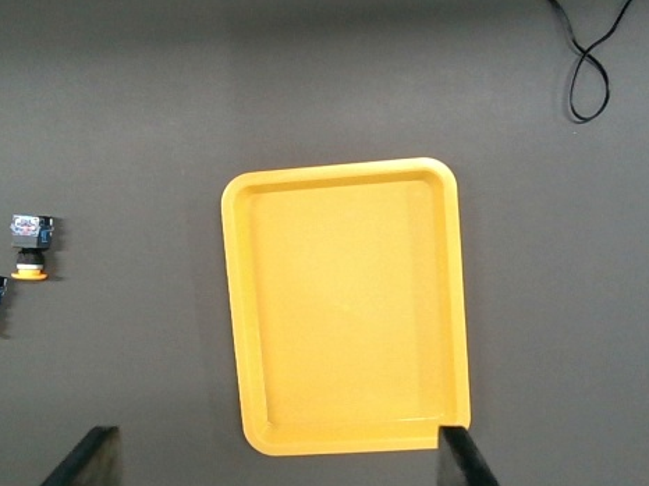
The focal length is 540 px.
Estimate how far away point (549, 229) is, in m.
0.615
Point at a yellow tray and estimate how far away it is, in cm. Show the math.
Location: (346, 252)
Edge pixels: (336, 166), (359, 451)
Apparent size = √((359 − 336)² + (451 − 166)²) = 286 px
True size ≈ 33.2 cm
Depth = focal length × true size / apparent size = 540 × 33.2 / 286 = 62.7 cm
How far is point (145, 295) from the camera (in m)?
0.668
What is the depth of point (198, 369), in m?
0.670
